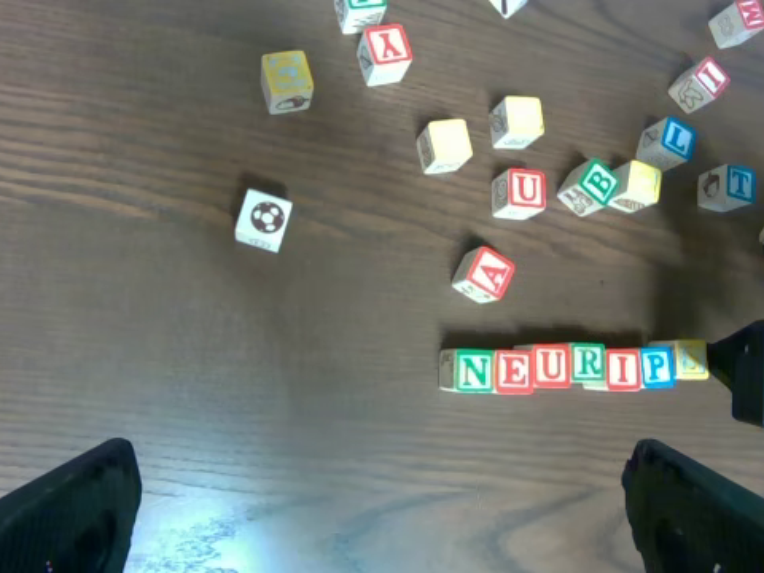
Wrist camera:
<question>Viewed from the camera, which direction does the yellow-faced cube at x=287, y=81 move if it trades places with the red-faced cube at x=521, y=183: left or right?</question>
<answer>Right</answer>
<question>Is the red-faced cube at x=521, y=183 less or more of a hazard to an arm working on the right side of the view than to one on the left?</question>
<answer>More</answer>
